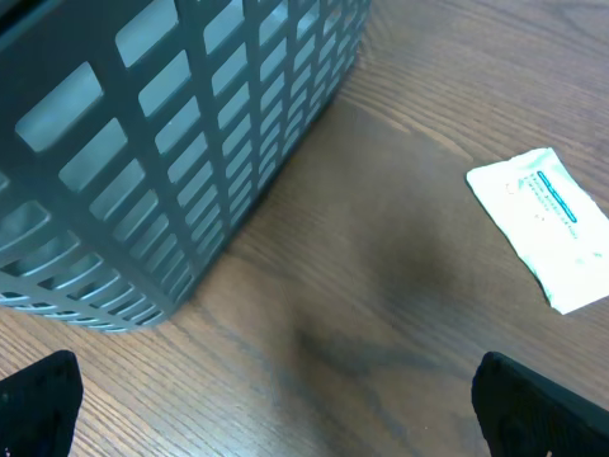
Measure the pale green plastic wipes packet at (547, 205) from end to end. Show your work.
Real size ≈ 12.9 cm
Opposite edges: (514, 157), (608, 294)
Apparent size = √((608 − 514)² + (294 − 157)²) = 166 px
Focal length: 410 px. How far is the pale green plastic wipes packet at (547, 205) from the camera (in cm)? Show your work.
Depth = focal length × real size / apparent size = 410 × 12.9 / 166 = 31.9 cm
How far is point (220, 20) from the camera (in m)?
0.15
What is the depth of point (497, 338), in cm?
30.3
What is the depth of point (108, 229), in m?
0.16
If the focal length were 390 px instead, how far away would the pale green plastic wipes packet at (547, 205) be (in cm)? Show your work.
Depth = focal length × real size / apparent size = 390 × 12.9 / 166 = 30.3 cm
